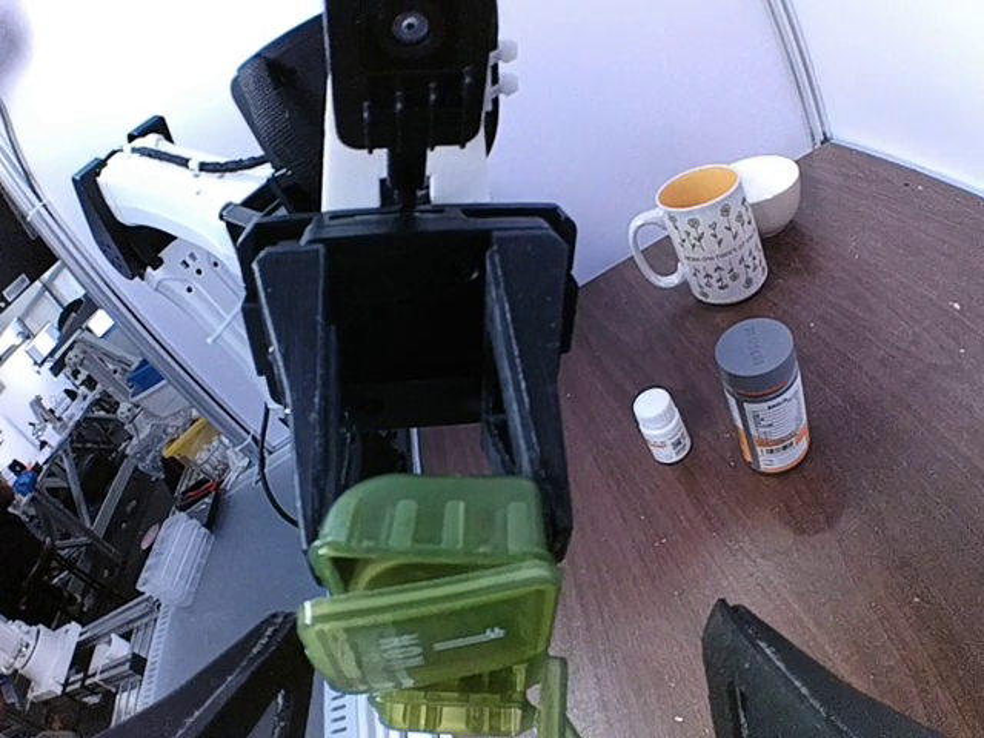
### Assuming the axes x right, y down, z forward, what is the location of the flowered mug in centimetres relative to the camera?
(18.7, -12.1, 43.8)

